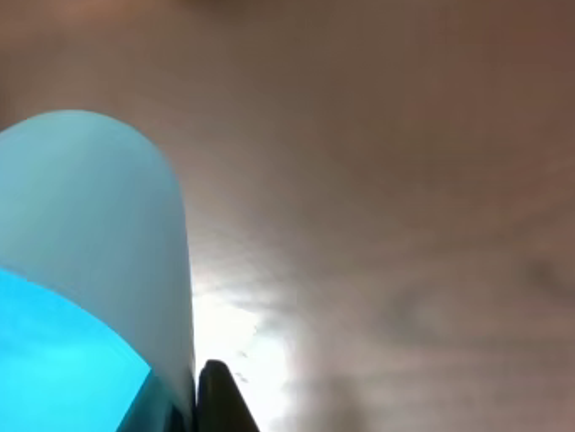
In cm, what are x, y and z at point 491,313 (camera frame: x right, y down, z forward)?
(10.6, 5.2, 31.8)

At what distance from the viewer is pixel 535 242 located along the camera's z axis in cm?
30.8

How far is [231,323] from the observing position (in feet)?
1.033

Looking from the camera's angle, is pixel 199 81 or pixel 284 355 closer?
pixel 199 81

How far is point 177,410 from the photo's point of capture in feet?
0.260

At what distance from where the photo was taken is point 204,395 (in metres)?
0.081

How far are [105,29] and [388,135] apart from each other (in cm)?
15.4

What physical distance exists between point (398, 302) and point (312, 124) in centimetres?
10.9

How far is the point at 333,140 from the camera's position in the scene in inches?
11.34

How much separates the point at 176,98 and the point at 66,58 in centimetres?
6.2

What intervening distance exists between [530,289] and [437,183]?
77mm

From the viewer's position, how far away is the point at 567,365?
32.9 cm

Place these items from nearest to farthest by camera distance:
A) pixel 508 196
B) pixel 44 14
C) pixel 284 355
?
pixel 44 14 → pixel 508 196 → pixel 284 355

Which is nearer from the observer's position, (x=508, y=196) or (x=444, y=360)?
(x=508, y=196)

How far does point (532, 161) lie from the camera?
11.63 inches

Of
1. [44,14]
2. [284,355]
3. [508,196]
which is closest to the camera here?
[44,14]

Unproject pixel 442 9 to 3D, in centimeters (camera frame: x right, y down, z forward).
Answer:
(7.1, -9.8, 27.3)

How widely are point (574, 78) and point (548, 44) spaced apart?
2.0cm

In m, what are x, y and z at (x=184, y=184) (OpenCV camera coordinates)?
(-0.056, -0.017, 0.291)

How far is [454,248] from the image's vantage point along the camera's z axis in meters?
0.307

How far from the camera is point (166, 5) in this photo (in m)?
0.265

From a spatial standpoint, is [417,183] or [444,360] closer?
[417,183]
